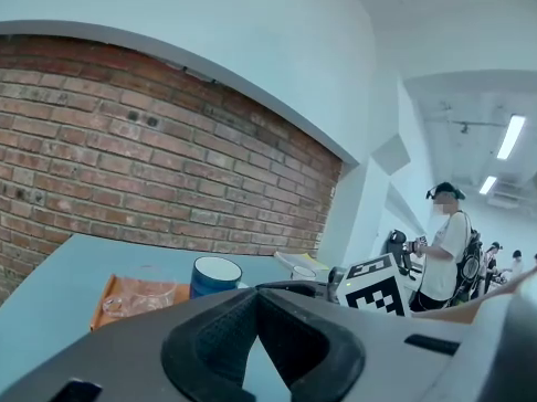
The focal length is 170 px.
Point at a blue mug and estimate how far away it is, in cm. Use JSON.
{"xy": [213, 274], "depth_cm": 22.6}
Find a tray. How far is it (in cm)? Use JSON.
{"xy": [113, 286], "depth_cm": 21.9}
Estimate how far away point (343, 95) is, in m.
0.73
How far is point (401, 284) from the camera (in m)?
0.12
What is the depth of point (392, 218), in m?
1.74
